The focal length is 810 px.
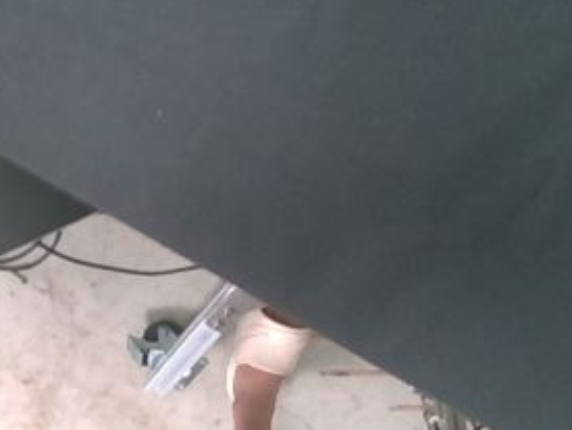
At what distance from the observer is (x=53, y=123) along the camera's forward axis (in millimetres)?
226

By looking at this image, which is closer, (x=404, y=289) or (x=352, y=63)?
(x=352, y=63)

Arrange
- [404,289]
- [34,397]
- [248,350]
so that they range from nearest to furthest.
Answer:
[404,289] → [248,350] → [34,397]

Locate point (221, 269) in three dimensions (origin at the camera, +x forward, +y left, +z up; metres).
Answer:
(0.253, 0.021, -0.017)

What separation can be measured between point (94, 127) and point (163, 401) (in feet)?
4.714

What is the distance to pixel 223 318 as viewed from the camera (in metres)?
1.301

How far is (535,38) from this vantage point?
214 millimetres

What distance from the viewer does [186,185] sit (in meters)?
0.237

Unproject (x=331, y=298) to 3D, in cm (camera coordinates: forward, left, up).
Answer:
(25.7, -1.4, -2.6)

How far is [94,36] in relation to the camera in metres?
0.213

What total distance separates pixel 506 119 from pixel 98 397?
1491 mm

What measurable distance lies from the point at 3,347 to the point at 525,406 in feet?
4.660

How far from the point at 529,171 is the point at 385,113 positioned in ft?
0.142

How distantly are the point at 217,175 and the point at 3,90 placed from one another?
0.065 metres

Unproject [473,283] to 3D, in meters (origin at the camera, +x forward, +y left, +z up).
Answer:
(0.253, -0.056, -0.021)

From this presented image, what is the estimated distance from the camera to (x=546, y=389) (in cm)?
27.5

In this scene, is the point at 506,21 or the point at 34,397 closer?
the point at 506,21

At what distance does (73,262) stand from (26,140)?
1224mm

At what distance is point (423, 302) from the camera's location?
25.7 centimetres

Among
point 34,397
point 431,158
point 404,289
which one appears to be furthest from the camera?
point 34,397

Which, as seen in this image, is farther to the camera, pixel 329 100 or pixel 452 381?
pixel 452 381

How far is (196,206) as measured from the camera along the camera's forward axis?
0.241 m

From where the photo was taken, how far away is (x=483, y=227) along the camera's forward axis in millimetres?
243
